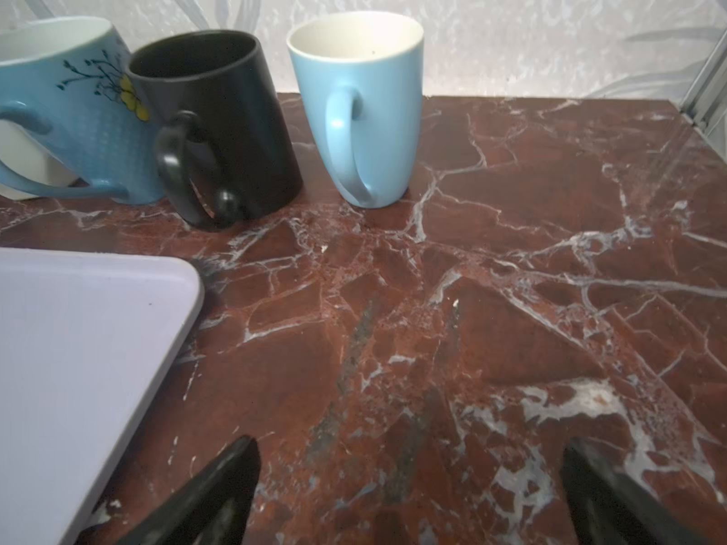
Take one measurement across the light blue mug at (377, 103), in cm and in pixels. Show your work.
Physical span: about 7.4 cm
Opposite edges: (309, 124), (422, 91)
Apparent span = sqrt((422 - 309)^2 + (124 - 91)^2) = 118 px
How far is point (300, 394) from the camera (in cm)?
16.3
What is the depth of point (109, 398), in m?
0.16
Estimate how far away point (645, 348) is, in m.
0.17
